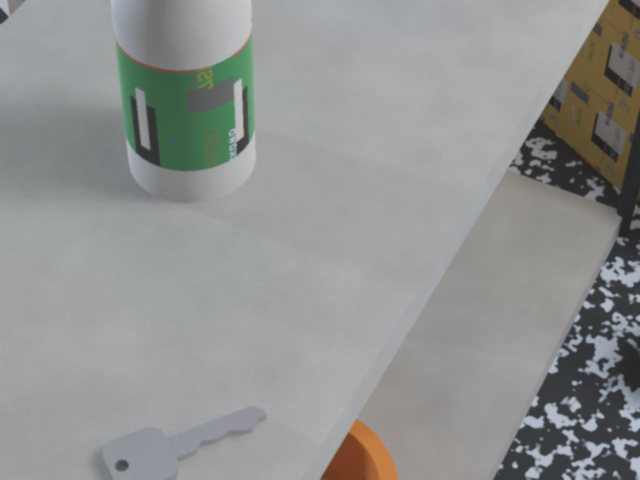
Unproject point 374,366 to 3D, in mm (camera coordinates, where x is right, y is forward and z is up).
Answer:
(16, 460, -38)

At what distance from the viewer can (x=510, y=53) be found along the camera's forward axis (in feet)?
1.810

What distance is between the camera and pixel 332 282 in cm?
47.7

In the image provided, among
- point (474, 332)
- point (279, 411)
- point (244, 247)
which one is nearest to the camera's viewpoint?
point (279, 411)

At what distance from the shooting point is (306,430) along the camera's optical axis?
0.439 m

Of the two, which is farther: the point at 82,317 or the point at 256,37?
the point at 256,37

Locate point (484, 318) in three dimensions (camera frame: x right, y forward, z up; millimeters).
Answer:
(88, 817, -42)

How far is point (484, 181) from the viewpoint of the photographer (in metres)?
0.509

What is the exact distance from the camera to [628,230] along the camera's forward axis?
2.880 feet

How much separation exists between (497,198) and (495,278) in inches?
2.41

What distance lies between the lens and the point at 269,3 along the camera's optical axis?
1.868 feet

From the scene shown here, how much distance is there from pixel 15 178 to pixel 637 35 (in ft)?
1.419

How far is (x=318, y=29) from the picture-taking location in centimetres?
55.9

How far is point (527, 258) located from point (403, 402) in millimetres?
123

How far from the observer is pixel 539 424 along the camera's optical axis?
791 mm

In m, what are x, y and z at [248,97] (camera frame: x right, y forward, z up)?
(-0.023, 0.483, 0.045)

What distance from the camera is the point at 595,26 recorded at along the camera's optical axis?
33.74 inches

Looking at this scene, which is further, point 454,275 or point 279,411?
point 454,275

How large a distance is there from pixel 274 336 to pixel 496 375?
34.8 centimetres

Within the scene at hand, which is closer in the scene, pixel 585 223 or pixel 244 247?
pixel 244 247

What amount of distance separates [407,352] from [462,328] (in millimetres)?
34

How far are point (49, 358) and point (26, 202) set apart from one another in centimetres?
6.6

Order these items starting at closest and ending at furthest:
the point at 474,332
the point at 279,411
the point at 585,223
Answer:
1. the point at 279,411
2. the point at 474,332
3. the point at 585,223
